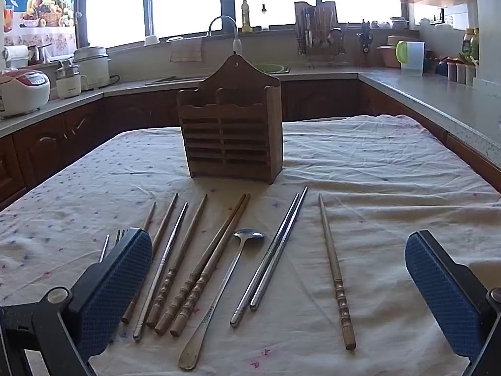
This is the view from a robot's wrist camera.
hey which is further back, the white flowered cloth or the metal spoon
white flowered cloth

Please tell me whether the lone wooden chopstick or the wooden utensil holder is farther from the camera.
wooden utensil holder

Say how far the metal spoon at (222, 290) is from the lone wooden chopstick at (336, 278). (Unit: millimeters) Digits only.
98

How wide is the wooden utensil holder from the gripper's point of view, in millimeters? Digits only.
160

